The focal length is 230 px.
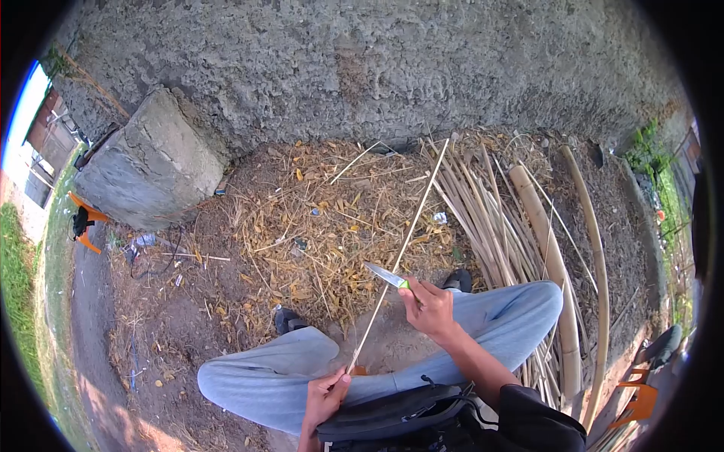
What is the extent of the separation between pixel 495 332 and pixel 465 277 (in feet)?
1.303

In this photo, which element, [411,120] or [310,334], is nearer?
[310,334]

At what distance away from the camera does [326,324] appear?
787 mm

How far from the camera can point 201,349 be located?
2.468ft

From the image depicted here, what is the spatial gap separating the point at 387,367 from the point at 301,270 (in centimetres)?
47.8

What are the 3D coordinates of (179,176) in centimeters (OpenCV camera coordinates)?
(-65.3, -18.8, 67.8)

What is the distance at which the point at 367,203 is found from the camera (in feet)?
2.957

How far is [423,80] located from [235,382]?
3.552 ft

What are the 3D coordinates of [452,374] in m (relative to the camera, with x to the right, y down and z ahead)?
(0.205, 0.310, 0.383)

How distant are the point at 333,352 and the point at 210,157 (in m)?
0.943

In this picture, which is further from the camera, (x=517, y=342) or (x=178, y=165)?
(x=178, y=165)

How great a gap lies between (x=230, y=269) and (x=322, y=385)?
68.5 cm

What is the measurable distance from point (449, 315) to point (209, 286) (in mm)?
917

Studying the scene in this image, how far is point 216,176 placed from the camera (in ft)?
3.034

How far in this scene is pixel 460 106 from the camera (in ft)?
2.768

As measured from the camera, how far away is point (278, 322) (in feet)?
2.549

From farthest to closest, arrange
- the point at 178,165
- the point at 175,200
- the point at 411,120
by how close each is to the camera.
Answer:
the point at 411,120
the point at 175,200
the point at 178,165

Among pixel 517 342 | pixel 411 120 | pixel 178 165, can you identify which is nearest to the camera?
pixel 517 342

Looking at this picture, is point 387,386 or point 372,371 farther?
point 372,371

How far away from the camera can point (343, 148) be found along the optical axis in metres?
0.990

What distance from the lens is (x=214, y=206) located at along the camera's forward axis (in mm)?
869

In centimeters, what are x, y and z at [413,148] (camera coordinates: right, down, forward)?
(28.3, -37.5, 105.3)

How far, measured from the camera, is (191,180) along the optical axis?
0.733 meters
